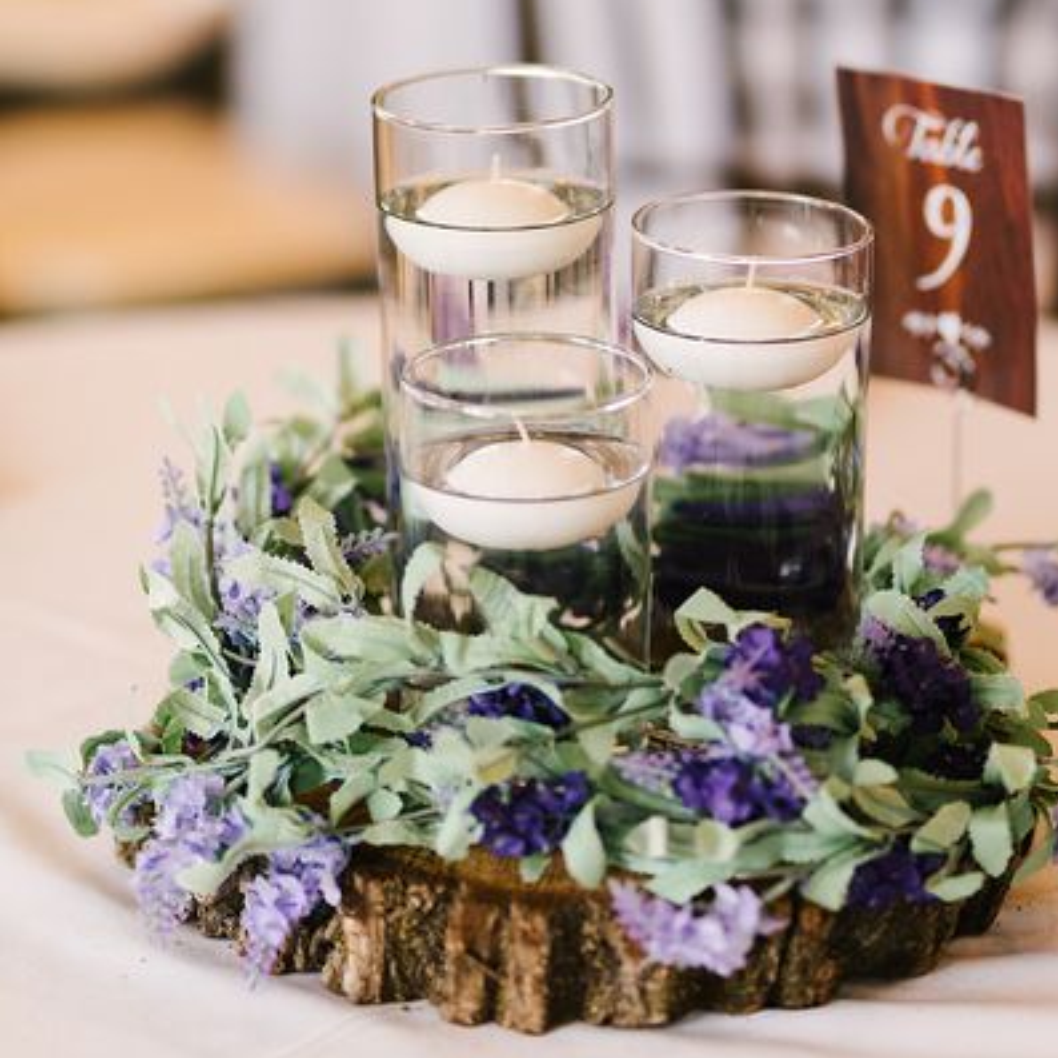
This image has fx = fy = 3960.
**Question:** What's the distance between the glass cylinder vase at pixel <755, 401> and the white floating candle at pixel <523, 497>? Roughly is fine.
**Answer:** 0.1 metres.

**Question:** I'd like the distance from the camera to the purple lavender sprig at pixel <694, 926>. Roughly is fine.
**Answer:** 1.3 metres.

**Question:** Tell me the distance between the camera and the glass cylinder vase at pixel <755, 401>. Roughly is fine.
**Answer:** 1.4 metres.

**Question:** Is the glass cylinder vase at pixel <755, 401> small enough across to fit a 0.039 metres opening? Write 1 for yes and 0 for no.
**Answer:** 0

